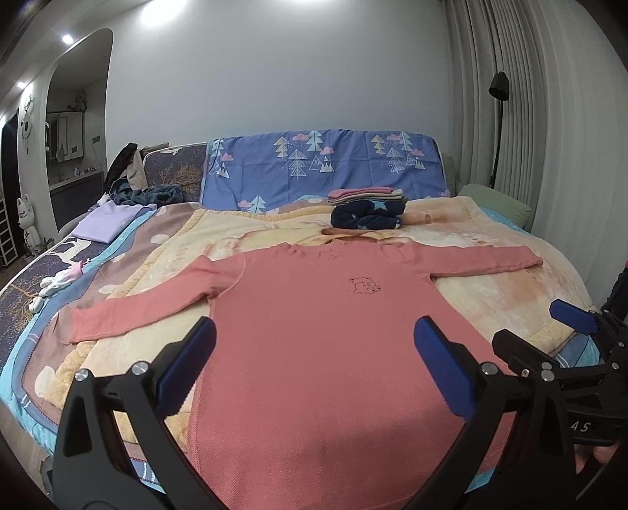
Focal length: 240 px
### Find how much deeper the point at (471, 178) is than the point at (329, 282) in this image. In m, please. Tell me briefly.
About 1.02 metres further away.

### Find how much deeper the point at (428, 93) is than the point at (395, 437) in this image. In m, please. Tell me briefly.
About 1.24 metres further away.

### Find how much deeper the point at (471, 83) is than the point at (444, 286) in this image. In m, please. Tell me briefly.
About 0.75 metres further away.

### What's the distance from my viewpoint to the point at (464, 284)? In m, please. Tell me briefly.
It's about 0.39 metres away.

